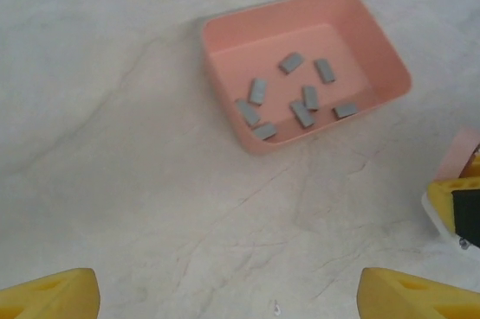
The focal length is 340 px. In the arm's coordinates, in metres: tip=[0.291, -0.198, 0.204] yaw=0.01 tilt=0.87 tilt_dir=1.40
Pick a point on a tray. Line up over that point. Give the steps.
Tray: pixel (393, 68)
Spot straight below the gripper: (176, 295)
Gap right in the picture ≈ 0.202 m
Gap up in the picture ≈ 0.209 m
Picture right, in the arm's axes = (cos(yaw), sin(yaw)) = (cos(0.01), sin(0.01)) = (1.000, 0.010)
Picture up, in the arm's axes = (-sin(yaw), cos(yaw)) = (-0.010, 1.000)
Move = gap right · picture right + gap up · picture up = 0.202 · (1.000, 0.010) + 0.209 · (-0.010, 1.000) = (0.200, 0.211) m
Goal = tip + move = (0.291, -0.198) + (0.200, 0.211) = (0.491, 0.013) m
Length of the move = √(0.200² + 0.211²) = 0.291 m
Lined up already (within 0.02 m)? 0.291 ≥ 0.02, so no
